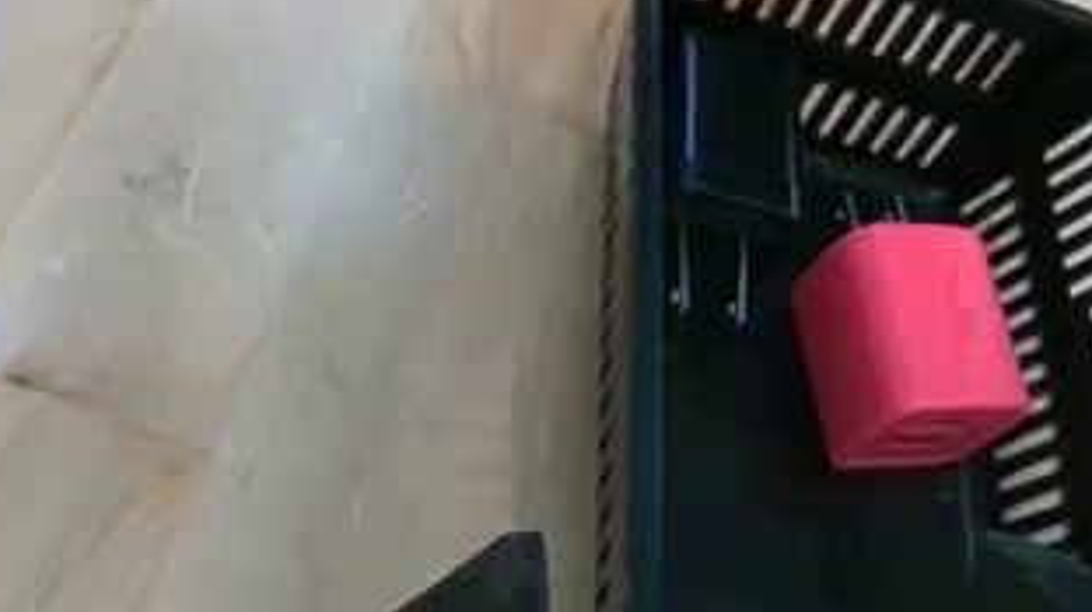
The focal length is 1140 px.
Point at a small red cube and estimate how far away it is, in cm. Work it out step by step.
Pixel: (901, 316)
Edges: (873, 225), (939, 464)
Apparent size = √((939 − 873)² + (464 − 225)²) = 248 px
Actual size ≈ 4.9 cm
Distance = focal length × actual size ÷ apparent size = 1140 × 4.9 ÷ 248 = 22.5 cm
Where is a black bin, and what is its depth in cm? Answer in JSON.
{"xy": [855, 89], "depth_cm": 24.9}
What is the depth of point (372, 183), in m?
0.214
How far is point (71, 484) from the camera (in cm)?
17.2
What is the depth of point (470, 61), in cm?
23.5
